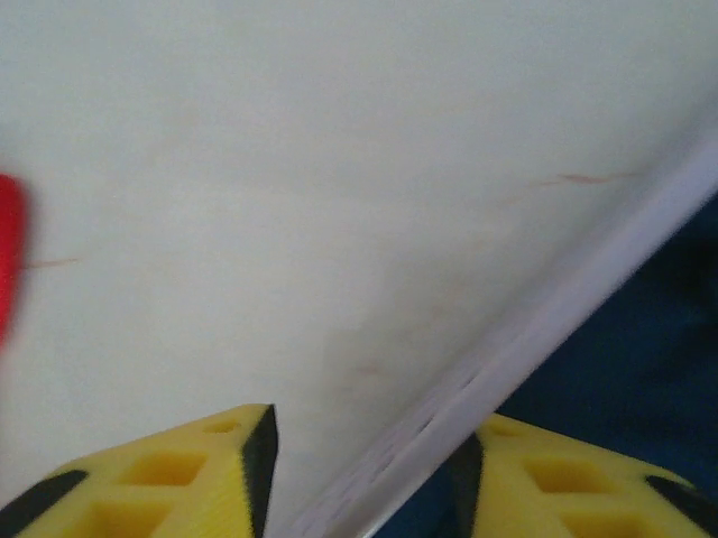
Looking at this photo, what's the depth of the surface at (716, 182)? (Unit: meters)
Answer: Roughly 0.142 m.
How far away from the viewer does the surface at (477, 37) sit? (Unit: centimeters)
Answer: I'd estimate 15.4 cm.
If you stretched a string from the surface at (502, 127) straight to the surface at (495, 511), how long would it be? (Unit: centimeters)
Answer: Around 12.5 cm.
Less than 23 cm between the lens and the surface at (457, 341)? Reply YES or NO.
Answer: YES
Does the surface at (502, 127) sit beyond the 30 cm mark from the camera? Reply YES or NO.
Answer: NO
